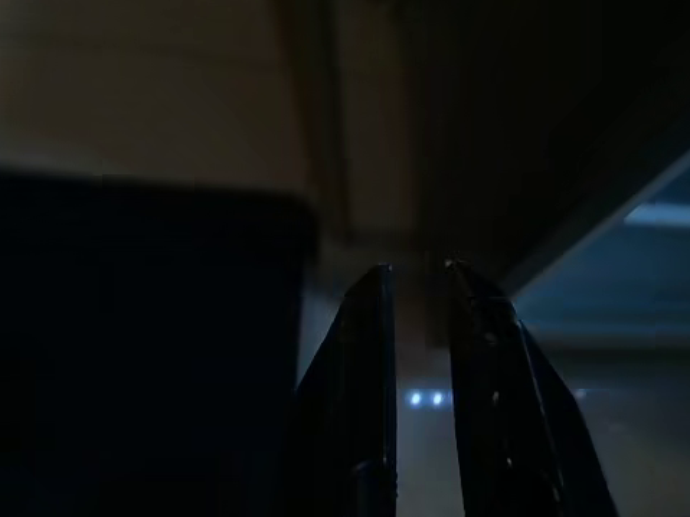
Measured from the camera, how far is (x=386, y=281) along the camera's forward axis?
0.335ft

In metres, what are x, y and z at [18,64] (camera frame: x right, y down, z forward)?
(-0.465, -0.278, 0.854)

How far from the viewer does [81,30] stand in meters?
0.866

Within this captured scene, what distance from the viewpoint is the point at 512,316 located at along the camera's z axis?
90 millimetres

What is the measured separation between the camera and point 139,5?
880 millimetres

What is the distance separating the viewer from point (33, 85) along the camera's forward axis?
0.852 metres

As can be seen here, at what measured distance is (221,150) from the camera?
2.723ft

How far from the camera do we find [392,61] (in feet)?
2.897

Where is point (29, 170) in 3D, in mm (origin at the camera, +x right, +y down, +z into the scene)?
(-436, -123, 839)

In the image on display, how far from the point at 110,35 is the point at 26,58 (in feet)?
0.391

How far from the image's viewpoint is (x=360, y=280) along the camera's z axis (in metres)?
0.103

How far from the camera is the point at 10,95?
85.0 cm

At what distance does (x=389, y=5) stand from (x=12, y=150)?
587 mm

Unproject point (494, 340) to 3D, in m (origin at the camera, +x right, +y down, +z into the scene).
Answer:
(0.022, 0.012, 0.085)
